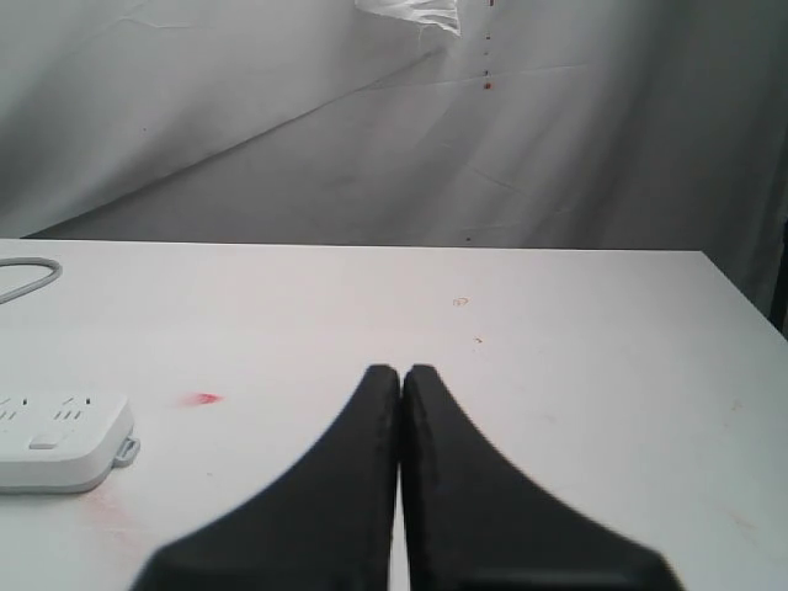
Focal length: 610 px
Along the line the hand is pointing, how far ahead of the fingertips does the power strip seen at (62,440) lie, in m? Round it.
Approximately 0.22 meters.
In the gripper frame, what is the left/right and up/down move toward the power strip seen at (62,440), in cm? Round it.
Move 20 centimeters to the left and 15 centimeters down.
